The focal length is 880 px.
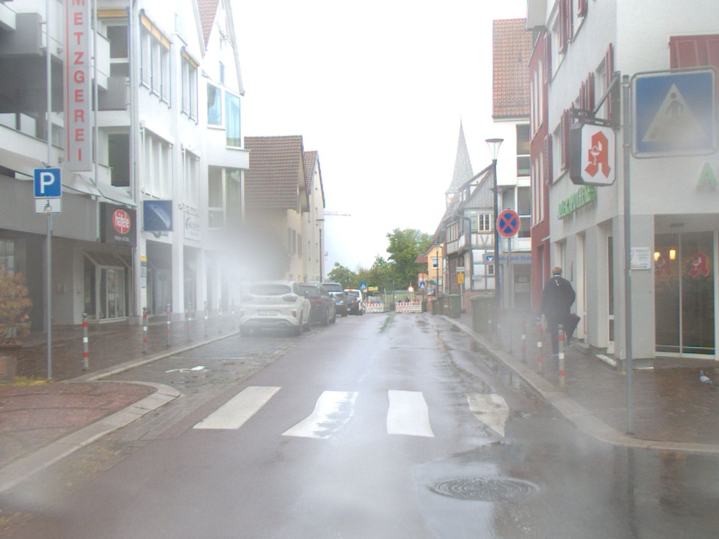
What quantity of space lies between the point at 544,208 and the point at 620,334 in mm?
12404

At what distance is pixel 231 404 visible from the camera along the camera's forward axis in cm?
1087

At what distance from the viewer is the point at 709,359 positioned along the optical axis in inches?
579

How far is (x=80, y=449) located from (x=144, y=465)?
1.05 metres

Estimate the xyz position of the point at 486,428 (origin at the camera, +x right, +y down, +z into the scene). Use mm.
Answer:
(1377, 1648, 9542)

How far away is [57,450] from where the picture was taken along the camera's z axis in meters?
7.78

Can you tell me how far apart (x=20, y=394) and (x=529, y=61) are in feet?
26.5

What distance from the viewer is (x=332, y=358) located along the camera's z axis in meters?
17.5

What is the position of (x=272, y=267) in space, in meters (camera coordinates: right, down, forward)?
(-4.70, -0.11, 47.19)

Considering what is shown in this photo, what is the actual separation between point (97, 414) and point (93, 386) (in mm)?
2548

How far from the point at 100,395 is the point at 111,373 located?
268 centimetres

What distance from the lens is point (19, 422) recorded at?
9277 millimetres

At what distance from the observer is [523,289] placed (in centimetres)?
4544

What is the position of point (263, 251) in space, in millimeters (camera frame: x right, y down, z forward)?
(-5217, -926, 47738)

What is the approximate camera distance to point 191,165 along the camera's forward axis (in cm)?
3673

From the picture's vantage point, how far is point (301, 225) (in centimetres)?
6350

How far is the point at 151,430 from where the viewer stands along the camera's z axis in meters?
9.01

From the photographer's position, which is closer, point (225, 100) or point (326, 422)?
point (326, 422)

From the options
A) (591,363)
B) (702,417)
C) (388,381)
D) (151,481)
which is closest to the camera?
(151,481)

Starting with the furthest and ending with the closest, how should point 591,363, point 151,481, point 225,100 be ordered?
1. point 225,100
2. point 591,363
3. point 151,481

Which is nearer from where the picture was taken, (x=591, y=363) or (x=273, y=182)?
(x=591, y=363)

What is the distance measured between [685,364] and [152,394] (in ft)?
27.6

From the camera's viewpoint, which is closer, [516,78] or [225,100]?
[516,78]
